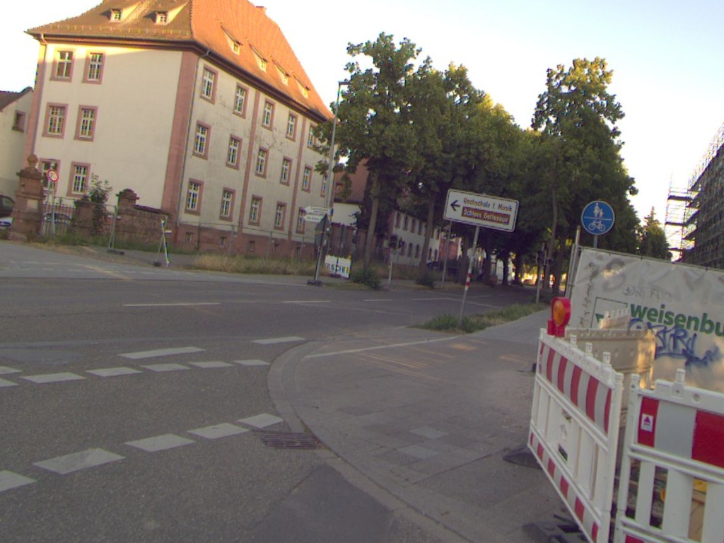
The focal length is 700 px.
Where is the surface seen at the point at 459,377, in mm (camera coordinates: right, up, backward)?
(1337, -1382, -9448)

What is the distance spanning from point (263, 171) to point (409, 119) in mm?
17135

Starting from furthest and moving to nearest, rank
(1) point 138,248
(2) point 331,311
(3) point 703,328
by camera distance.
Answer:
1. (1) point 138,248
2. (2) point 331,311
3. (3) point 703,328

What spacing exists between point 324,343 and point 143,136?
3331 centimetres

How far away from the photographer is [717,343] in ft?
30.1

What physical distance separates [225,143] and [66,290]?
31.3 meters

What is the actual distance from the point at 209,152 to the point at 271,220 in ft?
31.4

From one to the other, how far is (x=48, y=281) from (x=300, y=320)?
6.15 meters

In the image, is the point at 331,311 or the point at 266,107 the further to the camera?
the point at 266,107

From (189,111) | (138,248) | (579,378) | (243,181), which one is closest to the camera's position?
(579,378)

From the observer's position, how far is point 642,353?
23.1 feet

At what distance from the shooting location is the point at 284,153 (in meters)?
52.4

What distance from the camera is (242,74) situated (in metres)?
45.3

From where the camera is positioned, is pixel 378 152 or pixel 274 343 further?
pixel 378 152

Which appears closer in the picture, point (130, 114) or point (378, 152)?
point (378, 152)

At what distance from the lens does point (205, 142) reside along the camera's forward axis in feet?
142

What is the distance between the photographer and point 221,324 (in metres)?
12.3

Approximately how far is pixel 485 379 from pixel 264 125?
42.0 m

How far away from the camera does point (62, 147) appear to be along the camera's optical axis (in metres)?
43.4

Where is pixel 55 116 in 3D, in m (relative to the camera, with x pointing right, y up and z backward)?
(-18.50, 9.10, -43.95)

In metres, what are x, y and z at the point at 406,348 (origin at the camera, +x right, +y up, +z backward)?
(0.79, -1.28, -12.03)

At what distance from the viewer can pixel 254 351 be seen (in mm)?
9861

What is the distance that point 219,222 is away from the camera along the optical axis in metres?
45.5
